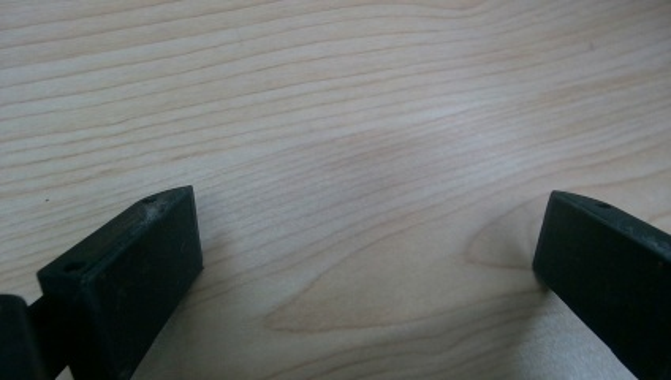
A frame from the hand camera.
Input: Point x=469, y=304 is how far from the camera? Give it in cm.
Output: about 9.2cm
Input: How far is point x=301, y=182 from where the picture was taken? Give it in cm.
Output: about 10.7cm
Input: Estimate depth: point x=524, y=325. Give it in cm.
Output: about 8.9cm
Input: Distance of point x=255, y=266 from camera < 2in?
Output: no
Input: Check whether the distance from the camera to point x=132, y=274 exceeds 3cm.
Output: yes
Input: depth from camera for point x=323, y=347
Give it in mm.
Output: about 87mm
